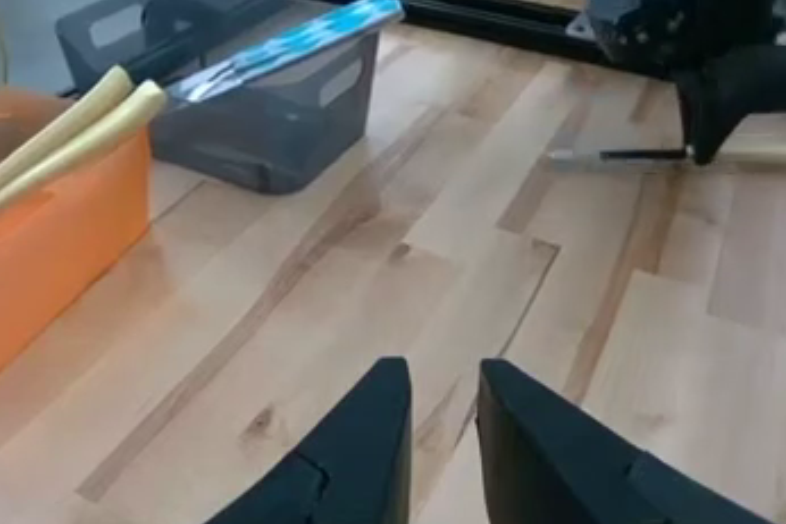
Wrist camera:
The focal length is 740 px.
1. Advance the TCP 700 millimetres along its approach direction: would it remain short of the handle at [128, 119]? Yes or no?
no
